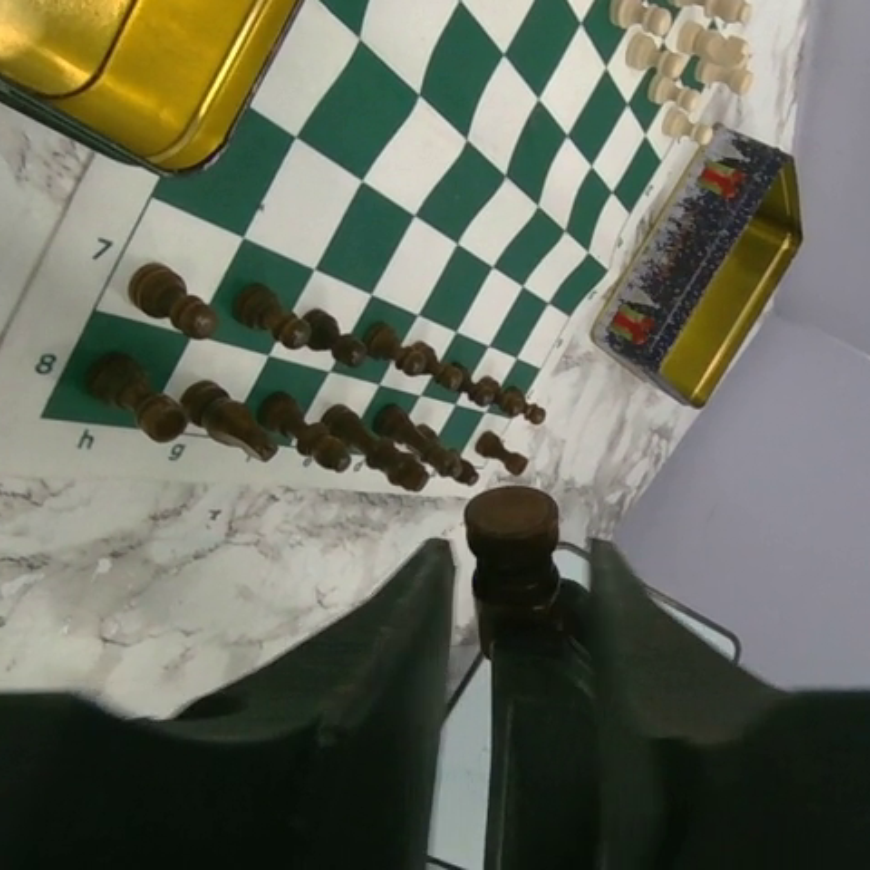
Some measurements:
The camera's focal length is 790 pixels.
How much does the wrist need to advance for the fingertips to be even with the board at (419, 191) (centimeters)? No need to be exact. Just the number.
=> 20
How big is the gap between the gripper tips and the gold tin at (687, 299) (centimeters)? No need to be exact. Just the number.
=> 39
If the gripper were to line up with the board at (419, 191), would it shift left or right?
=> left
